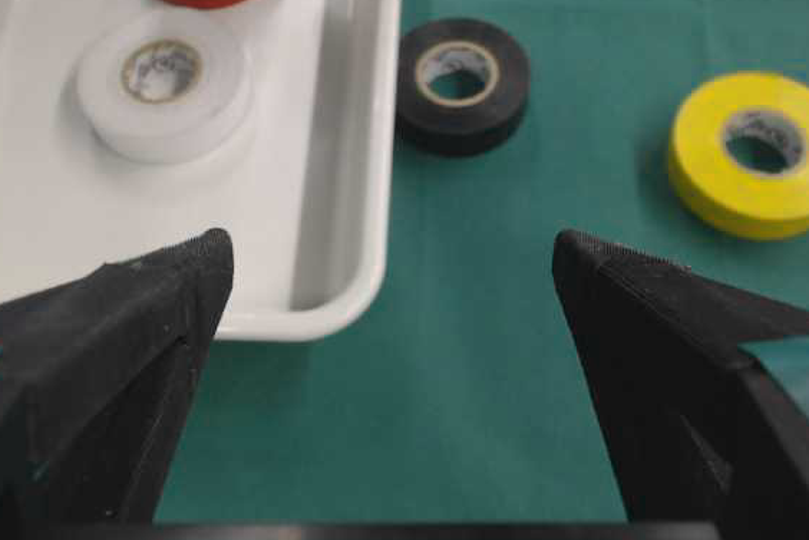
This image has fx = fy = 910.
Q1. Is the white tape near [165, 84]'s width under 10cm?
A1. yes

